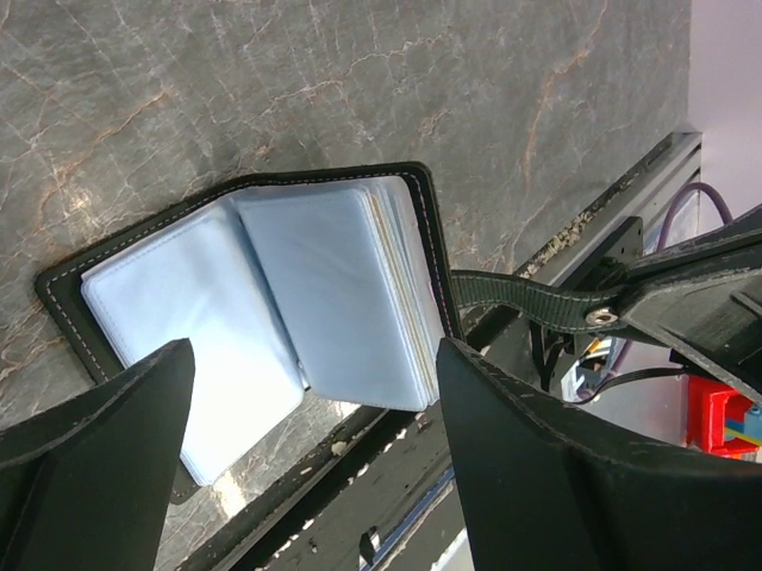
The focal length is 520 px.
Depth-wise, along the approach, the card holder located at (58, 282) lies in front of the fingers by 0.9 inches.
The TCP must translate sideways to align with the card holder located at (58, 282), by 3.1 inches left.
